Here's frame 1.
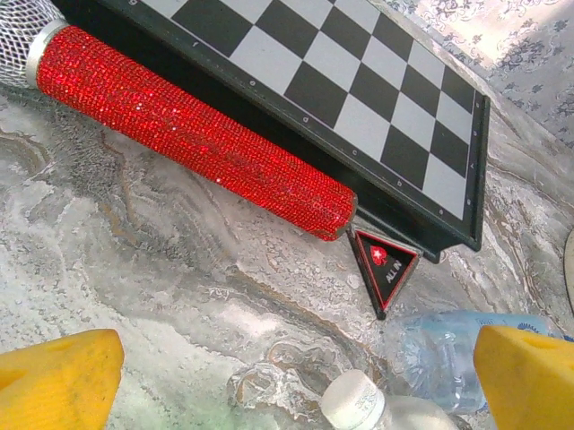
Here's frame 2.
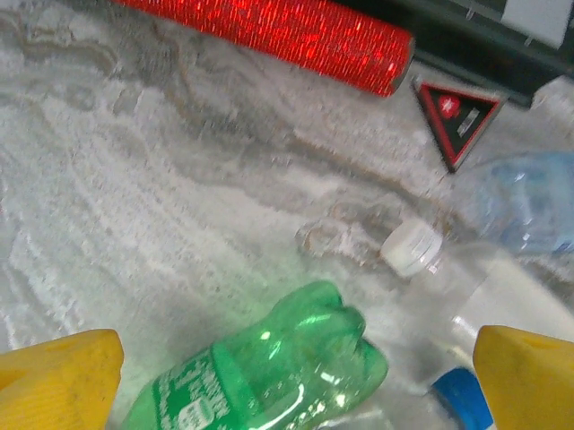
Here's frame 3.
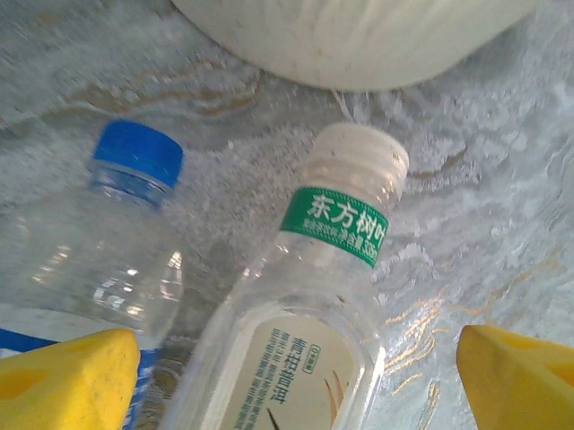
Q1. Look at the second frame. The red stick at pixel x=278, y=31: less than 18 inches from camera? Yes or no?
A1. yes

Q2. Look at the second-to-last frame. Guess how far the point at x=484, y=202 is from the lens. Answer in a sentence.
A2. The photo places the point at x=484, y=202 at a depth of 8.1 inches.

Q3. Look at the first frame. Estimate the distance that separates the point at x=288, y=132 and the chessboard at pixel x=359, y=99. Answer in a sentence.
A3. Going straight from the point at x=288, y=132 to the chessboard at pixel x=359, y=99 covers 2.7 inches.

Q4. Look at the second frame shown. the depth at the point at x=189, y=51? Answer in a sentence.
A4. The photo places the point at x=189, y=51 at a depth of 8.7 inches.

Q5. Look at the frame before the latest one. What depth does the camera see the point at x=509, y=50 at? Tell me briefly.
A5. The point at x=509, y=50 is at a depth of 8.1 inches.

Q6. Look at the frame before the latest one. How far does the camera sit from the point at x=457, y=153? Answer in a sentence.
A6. From where the picture was taken, the point at x=457, y=153 is about 9.1 inches away.

